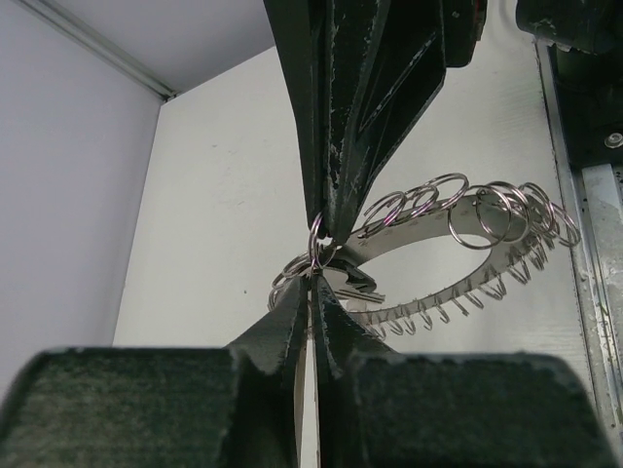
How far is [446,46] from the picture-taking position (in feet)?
0.462

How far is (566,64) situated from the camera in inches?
13.46

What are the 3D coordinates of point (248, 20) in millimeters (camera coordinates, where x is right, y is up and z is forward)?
(-115, 392, 686)

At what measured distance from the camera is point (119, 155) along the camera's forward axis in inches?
30.06

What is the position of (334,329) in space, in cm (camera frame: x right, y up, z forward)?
(0.5, -2.2, 9.2)

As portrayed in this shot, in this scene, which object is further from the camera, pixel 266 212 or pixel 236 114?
pixel 236 114

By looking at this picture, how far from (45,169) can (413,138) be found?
24.10 inches

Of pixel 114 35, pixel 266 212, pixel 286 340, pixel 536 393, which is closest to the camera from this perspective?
pixel 536 393

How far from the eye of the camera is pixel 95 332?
26.77 inches

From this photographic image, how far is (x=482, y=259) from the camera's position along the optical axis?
374mm

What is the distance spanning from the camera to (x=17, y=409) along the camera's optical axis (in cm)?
3.2

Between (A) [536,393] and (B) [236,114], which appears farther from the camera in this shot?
(B) [236,114]

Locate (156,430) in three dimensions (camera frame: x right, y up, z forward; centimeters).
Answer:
(-1.2, -1.5, 3.0)

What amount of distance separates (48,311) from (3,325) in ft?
0.200

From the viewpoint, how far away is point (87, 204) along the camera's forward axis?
699 millimetres

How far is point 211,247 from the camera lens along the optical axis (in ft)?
1.975

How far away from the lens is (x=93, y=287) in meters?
0.688

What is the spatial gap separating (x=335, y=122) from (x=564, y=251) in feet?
1.028

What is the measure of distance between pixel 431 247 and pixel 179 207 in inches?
18.13

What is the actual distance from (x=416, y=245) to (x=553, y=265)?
5.11 inches

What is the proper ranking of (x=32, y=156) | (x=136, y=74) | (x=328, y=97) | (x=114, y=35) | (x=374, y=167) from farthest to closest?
(x=136, y=74)
(x=114, y=35)
(x=32, y=156)
(x=374, y=167)
(x=328, y=97)

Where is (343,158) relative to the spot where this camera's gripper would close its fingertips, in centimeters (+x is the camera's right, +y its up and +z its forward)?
(1.0, 4.3, -2.8)

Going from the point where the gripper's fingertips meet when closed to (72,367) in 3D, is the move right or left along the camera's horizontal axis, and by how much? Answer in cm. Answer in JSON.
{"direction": "left", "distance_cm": 2.1}

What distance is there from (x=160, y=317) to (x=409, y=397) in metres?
0.657

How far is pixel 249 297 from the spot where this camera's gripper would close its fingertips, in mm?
393

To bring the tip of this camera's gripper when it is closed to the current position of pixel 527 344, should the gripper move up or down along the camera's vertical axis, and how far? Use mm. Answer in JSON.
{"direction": "down", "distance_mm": 76}

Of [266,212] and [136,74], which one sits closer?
[266,212]
